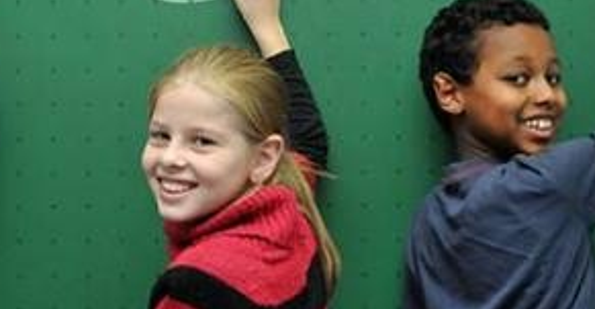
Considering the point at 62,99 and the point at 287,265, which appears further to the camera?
the point at 62,99

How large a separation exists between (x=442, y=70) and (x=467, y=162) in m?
0.13

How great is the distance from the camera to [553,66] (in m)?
1.39

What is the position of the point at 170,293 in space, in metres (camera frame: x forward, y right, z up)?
(1.13, -0.14, -0.15)

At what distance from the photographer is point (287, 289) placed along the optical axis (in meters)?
1.16

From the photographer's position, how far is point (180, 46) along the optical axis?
143 cm

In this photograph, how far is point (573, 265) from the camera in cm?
132

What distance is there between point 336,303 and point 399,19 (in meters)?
0.41

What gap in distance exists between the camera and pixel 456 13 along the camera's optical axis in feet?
4.60

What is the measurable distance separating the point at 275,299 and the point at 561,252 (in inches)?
15.0

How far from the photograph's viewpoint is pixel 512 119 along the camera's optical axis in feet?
4.47

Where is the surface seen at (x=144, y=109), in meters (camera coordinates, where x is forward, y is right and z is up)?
(1.43, -0.21, 0.06)

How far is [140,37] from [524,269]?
0.59 m

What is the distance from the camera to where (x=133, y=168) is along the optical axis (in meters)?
1.43

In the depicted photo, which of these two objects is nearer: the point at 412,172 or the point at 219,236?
the point at 219,236

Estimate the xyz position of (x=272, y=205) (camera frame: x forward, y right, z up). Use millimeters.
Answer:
(1175, -28, -58)

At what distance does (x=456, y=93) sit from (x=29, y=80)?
58 centimetres

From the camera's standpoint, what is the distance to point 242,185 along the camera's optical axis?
1.22m

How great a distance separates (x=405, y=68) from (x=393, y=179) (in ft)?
0.51

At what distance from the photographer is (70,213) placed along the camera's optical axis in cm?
142

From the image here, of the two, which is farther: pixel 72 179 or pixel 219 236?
pixel 72 179
